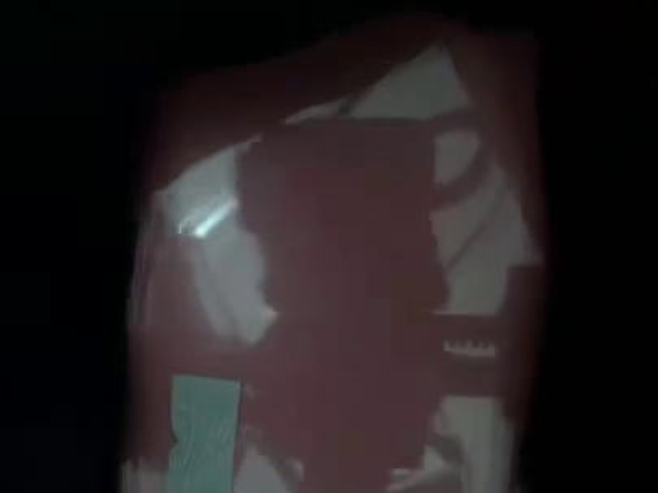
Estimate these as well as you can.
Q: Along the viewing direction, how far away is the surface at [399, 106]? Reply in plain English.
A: The camera is 9.4 cm from the surface at [399, 106].
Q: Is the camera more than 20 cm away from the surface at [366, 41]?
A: No
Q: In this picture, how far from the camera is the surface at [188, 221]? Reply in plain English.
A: About 9.1 cm from the camera.
